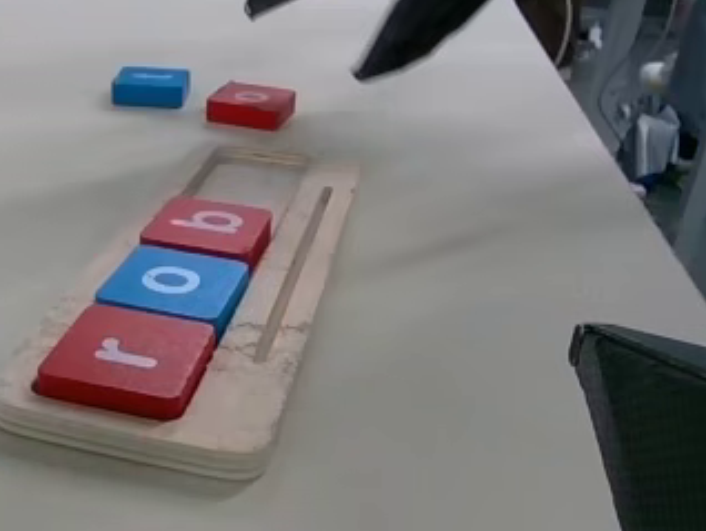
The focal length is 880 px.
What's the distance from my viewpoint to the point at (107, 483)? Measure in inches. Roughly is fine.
7 in
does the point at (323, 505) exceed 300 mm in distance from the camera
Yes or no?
no
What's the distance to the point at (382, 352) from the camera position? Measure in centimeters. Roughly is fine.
23 cm
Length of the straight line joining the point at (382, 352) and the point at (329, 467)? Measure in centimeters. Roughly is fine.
5 cm
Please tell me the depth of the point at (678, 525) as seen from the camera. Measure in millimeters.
85 mm
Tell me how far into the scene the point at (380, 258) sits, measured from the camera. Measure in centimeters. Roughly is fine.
28 cm
